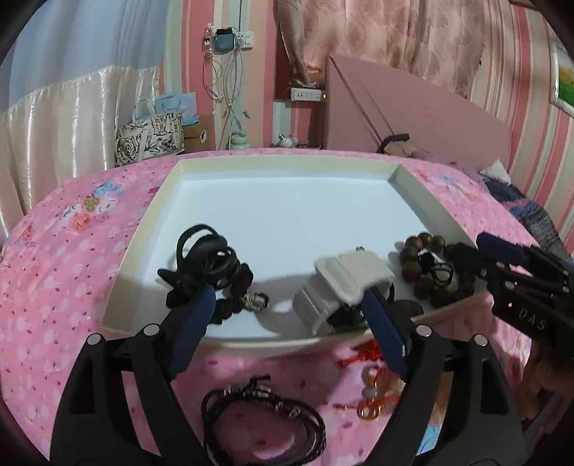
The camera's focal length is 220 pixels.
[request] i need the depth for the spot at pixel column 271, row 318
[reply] 14.8 centimeters
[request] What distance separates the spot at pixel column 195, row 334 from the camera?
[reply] 7.9 centimeters
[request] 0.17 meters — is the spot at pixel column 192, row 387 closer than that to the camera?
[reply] Yes
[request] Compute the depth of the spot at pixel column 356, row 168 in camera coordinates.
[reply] 30.6 centimeters
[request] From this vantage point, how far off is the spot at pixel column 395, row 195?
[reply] 29.0 centimeters
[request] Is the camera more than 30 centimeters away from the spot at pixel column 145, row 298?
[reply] No
